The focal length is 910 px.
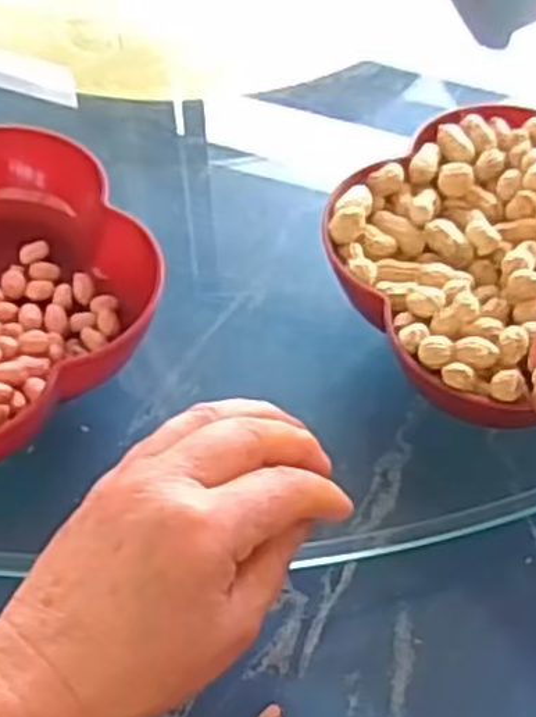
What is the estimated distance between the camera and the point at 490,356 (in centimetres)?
35.6

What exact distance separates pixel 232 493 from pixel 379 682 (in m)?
0.117

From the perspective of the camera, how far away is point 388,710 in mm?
341

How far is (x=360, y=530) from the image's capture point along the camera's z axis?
0.396 meters

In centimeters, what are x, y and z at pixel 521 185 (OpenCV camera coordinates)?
(11.3, -7.4, 42.1)

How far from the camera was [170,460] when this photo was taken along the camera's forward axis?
29.9 cm

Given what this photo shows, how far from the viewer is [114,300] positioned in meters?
0.420

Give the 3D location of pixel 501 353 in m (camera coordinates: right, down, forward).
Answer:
(0.091, -0.001, 0.359)

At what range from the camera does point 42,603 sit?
0.281m

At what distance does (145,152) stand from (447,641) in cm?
30.3

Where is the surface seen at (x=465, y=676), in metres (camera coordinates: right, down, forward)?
(0.086, 0.137, 0.377)

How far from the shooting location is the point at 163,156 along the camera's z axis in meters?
0.517

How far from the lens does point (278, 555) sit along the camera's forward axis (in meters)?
0.315

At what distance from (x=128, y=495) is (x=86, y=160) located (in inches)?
7.96

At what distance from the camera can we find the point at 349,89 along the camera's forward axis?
0.557 m

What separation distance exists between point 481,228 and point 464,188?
1.10 inches
